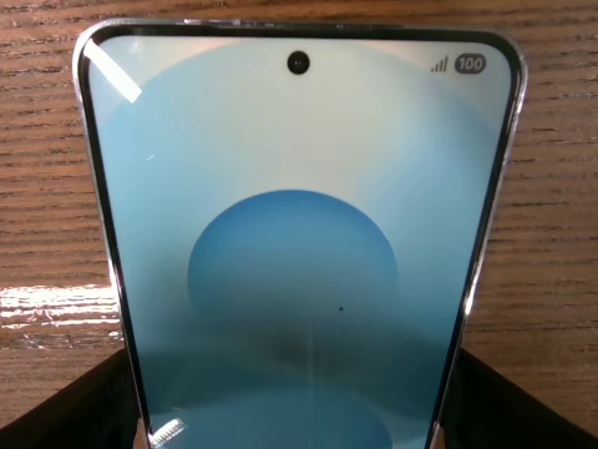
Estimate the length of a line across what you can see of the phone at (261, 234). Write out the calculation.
Real size ≈ 7.2 cm
Endpoints: (105, 234), (486, 234)
Size in pixels = 486 - 105 = 381 px
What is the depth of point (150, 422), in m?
0.093
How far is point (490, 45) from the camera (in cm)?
6.3
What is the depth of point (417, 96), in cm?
6.5
